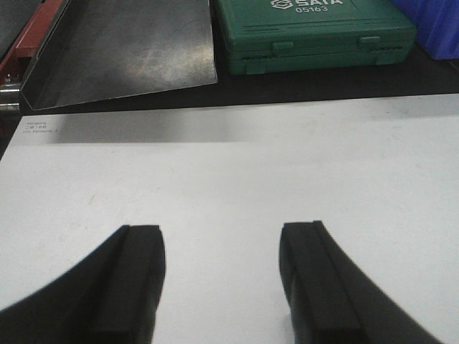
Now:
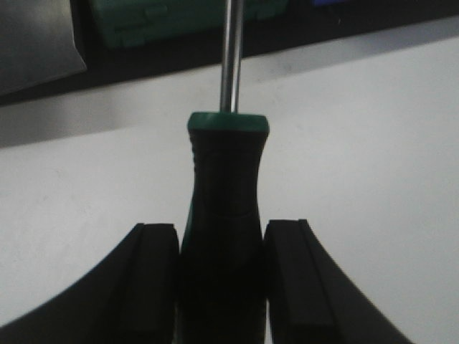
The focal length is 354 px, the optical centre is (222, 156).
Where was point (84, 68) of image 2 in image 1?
[216, 81]
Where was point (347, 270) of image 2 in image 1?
out of view
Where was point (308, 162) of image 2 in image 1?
[428, 201]
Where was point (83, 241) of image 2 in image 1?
[188, 232]
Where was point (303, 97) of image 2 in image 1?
[422, 140]
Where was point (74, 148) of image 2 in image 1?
[189, 152]
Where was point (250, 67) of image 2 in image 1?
[364, 105]
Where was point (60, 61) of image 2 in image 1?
[194, 74]
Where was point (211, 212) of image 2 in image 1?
moved
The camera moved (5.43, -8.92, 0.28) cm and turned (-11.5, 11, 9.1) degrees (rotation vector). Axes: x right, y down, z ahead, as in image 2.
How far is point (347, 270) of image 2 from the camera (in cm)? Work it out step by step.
Same point in image 1: out of view, so can't triangulate
Estimated depth ~ 44.7 cm
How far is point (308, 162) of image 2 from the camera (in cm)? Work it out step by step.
Same point in image 1: (428, 201)
Lens distortion: small
Corrected for the turn = (428, 201) rotated by (11.5, -11, -9.1) degrees = (344, 104)
Disparity in y = 104 - 162 = -58 px
Pixels from centre = 104 - 156 = -52 px
Depth = (focal length * move down - pixels from centre * move ahead) / disparity = (354 * (-8.92) - (-52) * 0.28) / (-58) = (-3157.68 - (-14.56)) / (-58) = -3143.12 / (-58) = 54.2 cm
